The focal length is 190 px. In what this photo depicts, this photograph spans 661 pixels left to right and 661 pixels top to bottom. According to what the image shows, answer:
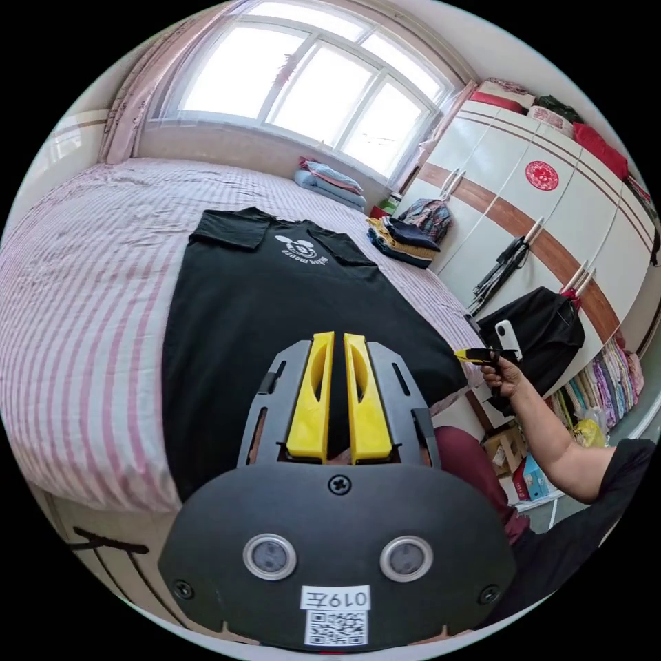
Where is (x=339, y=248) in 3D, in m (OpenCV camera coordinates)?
(0.022, -0.297, 0.635)

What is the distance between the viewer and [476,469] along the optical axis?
0.849 ft

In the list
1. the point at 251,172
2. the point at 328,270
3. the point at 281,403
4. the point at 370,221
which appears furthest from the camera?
the point at 251,172

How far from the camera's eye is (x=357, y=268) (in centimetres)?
58.0

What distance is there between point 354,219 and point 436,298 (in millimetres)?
761

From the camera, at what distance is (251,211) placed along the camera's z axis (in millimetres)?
555

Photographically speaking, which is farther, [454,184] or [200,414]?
[454,184]

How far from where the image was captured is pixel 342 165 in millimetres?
1575

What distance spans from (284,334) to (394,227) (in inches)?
33.36

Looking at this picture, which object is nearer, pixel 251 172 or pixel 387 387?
pixel 387 387

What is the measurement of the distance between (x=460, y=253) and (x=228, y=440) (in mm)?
1943

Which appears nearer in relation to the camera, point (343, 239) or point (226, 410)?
point (226, 410)

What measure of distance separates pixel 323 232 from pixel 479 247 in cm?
144.1

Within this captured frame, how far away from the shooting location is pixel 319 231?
26.71 inches

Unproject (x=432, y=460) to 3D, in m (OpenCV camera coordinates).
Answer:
(0.035, 0.045, 0.056)

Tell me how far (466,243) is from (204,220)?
1862mm

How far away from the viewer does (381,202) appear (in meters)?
2.07

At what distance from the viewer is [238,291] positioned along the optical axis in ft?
0.97

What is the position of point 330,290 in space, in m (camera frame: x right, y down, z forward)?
(-0.008, -0.096, 0.419)

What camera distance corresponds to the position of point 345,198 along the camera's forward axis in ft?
4.69

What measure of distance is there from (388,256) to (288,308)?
0.73 m

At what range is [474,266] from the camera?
1.33 metres

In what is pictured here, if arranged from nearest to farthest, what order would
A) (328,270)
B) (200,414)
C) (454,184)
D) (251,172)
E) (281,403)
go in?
(281,403) < (200,414) < (328,270) < (251,172) < (454,184)
